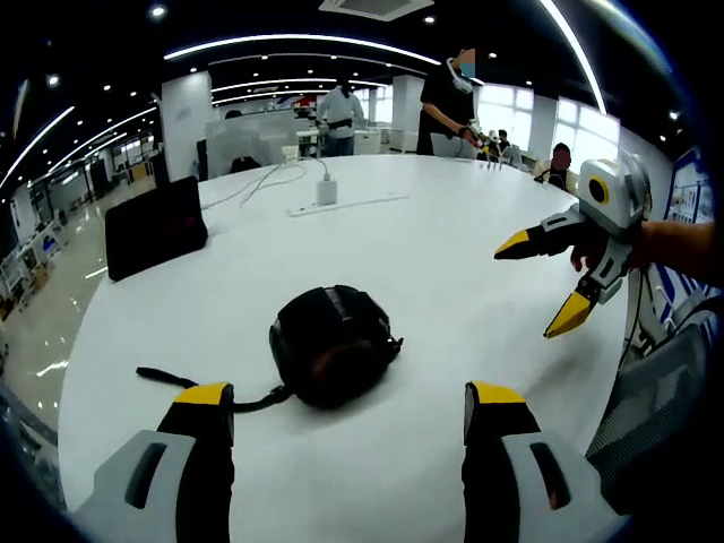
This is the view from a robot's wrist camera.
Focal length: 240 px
Input: Estimate, in the real 3D scene, the distance from point [513, 108] to the black tape measure seen at [330, 345]. [metres] Format: JSON
Output: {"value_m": 6.53}
Input: Estimate, in the real 3D scene, the distance from point [412, 126] to point [298, 191]. [metres] Format: JSON
Output: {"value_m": 6.25}
Input: Estimate, in the real 3D scene, the distance from point [370, 252] to point [296, 79]. [metres] Format: JSON
Output: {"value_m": 6.91}
Input: Estimate, in the real 3D scene, the distance from point [255, 430] to point [194, 132]. [metres] Format: JSON
Output: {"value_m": 5.25}
